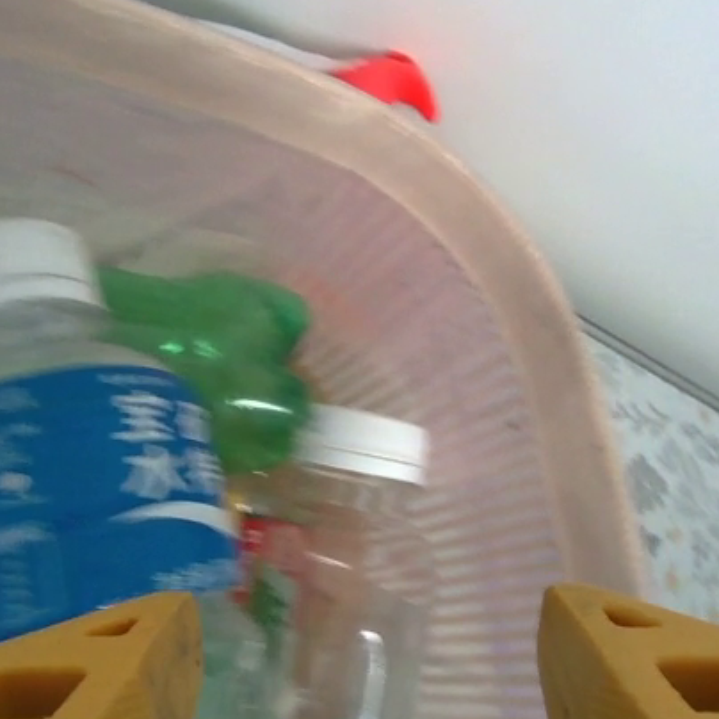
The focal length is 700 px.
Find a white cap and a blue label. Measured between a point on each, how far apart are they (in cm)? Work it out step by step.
White cap: at (349, 440), depth ≈ 19.7 cm
Blue label: at (64, 490), depth ≈ 12.4 cm
Offset in the image plane ≈ 5.0 cm
Depth offset = 19.7 - 12.4 = 7.3 cm
Straight-line distance = √(offset in the image plane² + depth offset²) = √(5.0² + 7.3²) = 8.8 cm
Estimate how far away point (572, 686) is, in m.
0.081
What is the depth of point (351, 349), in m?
0.231
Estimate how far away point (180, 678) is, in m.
0.086
